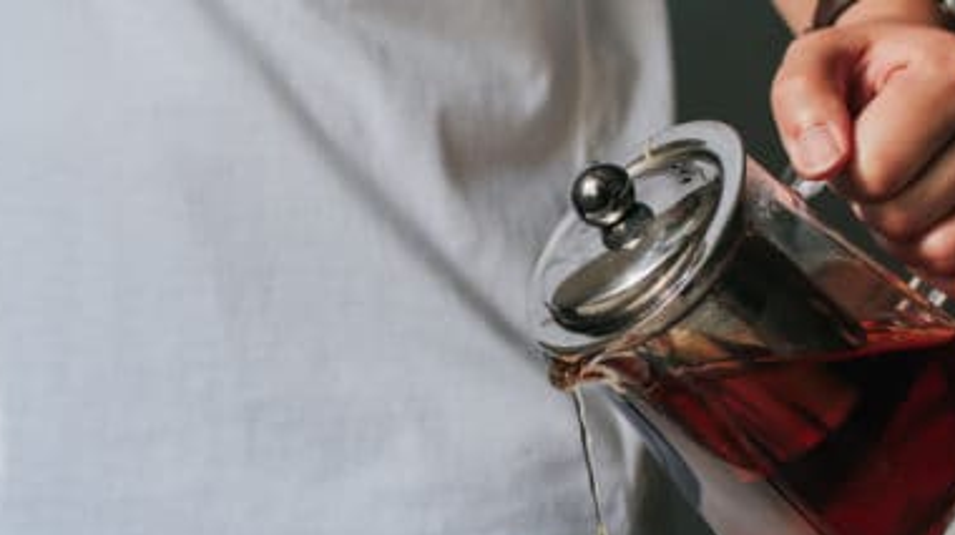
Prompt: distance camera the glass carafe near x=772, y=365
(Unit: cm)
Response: 102.6 centimetres

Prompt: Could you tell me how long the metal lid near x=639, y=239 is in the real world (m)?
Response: 0.085 metres

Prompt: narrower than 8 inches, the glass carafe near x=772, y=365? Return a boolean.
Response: true

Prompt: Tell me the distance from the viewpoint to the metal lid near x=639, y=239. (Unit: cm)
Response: 102.7 centimetres

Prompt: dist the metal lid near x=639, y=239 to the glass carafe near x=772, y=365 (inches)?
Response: 2.1 inches

